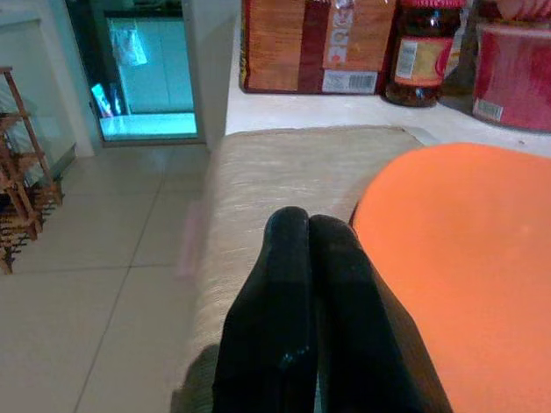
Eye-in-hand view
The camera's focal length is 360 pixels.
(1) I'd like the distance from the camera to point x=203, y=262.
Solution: Point x=203, y=262 sits about 0.178 m away.
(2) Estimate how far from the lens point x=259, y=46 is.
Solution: Somewhere near 0.401 m.
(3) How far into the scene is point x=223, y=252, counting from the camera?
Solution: Estimated at 0.179 m.
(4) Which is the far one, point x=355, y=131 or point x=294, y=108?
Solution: Point x=294, y=108, I'd say.
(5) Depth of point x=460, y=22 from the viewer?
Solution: Roughly 0.358 m.
